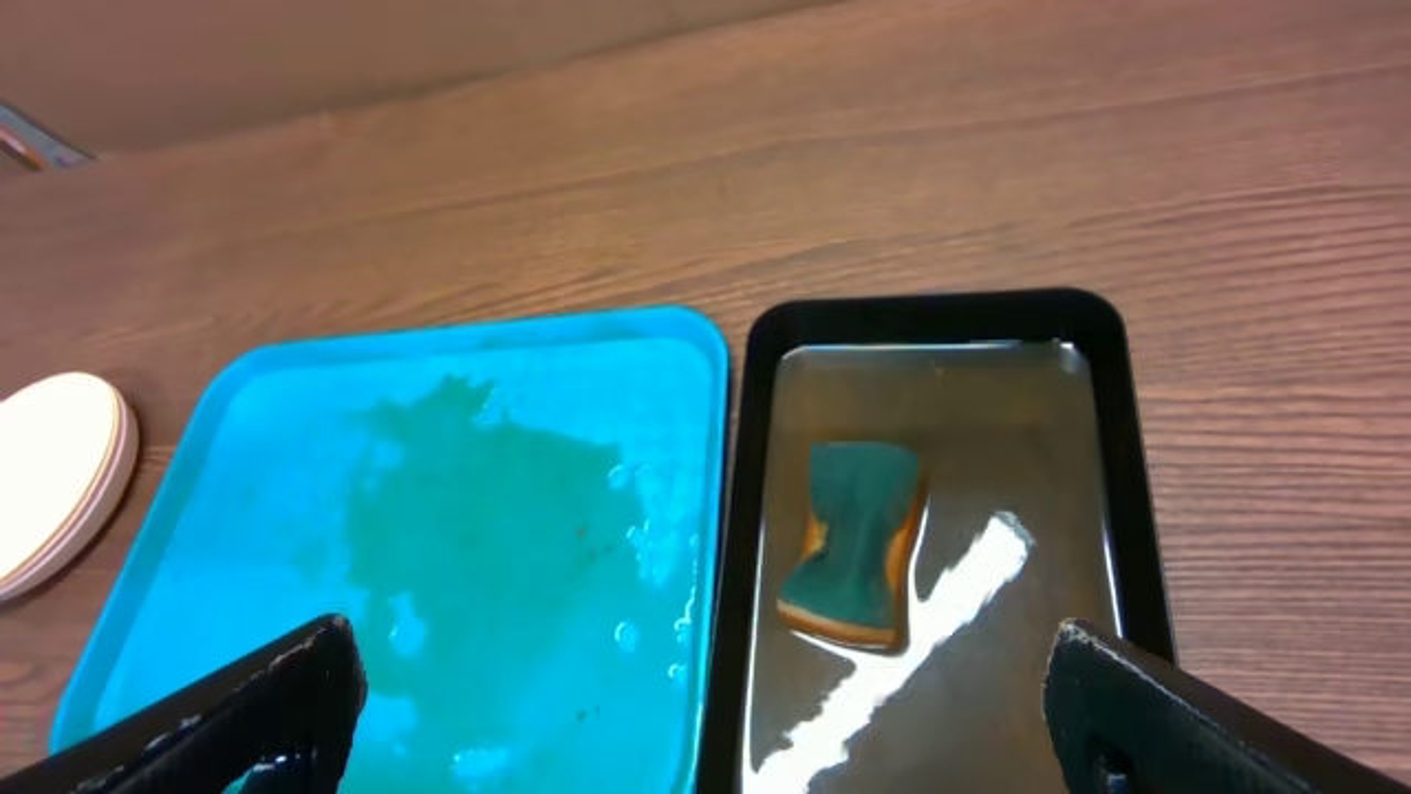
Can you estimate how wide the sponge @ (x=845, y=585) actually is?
About 0.050 m
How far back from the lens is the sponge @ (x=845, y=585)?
About 0.329 m
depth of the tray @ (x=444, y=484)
About 0.454 m
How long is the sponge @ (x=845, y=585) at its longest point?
About 0.097 m
